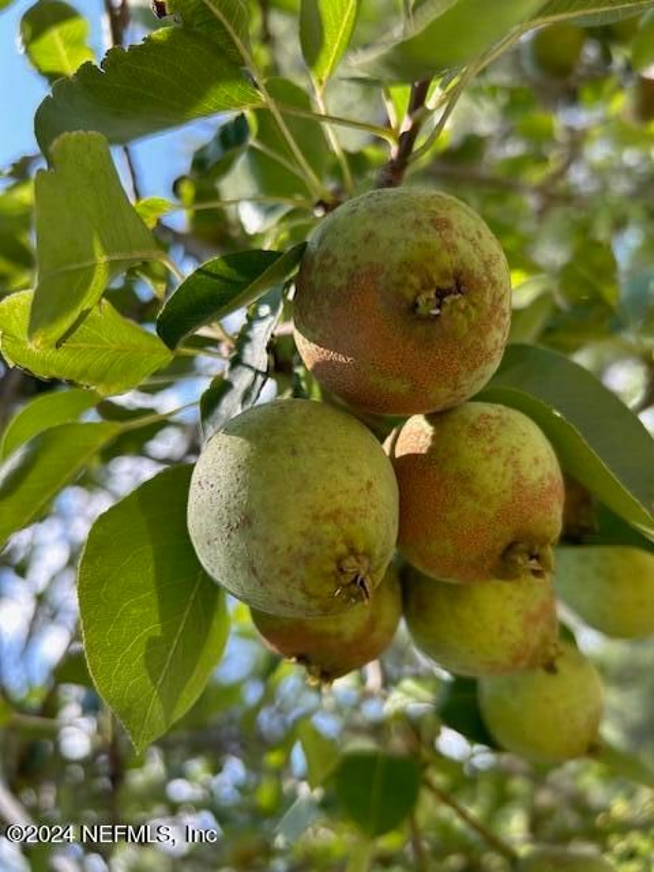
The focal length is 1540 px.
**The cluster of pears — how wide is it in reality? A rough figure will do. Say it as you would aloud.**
Eleven centimetres.

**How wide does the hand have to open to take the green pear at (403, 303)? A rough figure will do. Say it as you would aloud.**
Six centimetres.

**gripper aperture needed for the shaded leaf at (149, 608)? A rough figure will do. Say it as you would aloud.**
Five centimetres.

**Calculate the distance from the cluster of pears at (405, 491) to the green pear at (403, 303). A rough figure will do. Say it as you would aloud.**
Seven centimetres.

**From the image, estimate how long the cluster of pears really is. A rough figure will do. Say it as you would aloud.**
Seventeen centimetres.

